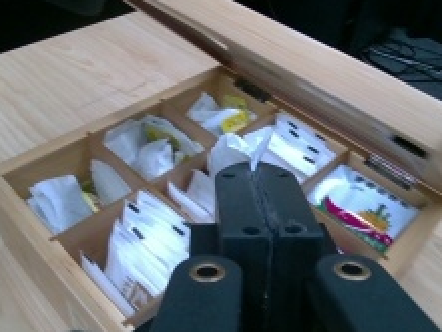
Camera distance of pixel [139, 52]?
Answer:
Approx. 0.556 m
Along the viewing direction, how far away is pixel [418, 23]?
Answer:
Approx. 2.158 m
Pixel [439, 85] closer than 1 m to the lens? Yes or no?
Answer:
No
